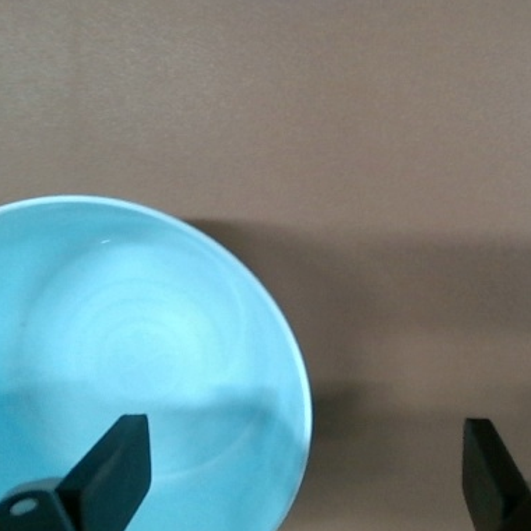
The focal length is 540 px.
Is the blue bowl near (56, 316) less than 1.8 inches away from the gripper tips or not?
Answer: no
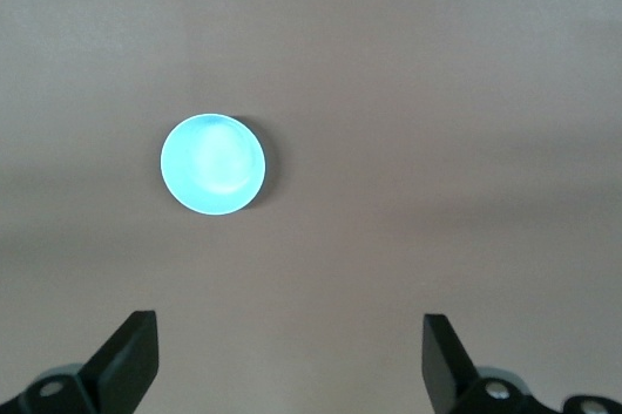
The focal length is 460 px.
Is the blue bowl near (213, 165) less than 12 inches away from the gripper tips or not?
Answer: no
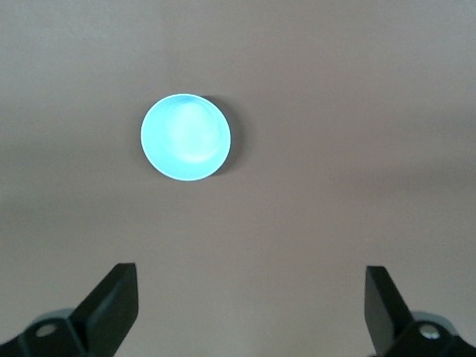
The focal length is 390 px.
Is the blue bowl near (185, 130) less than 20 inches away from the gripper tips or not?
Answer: yes
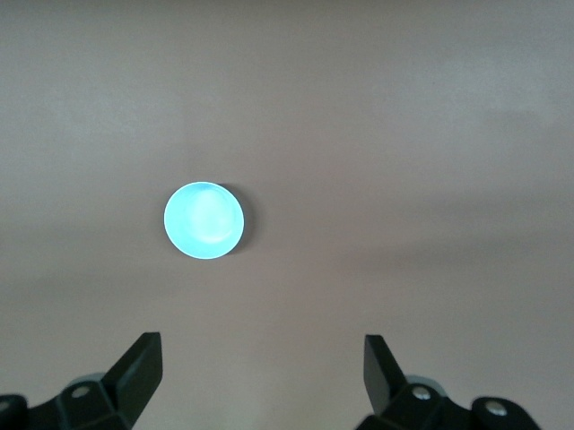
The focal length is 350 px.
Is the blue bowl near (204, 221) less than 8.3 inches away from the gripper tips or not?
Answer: no
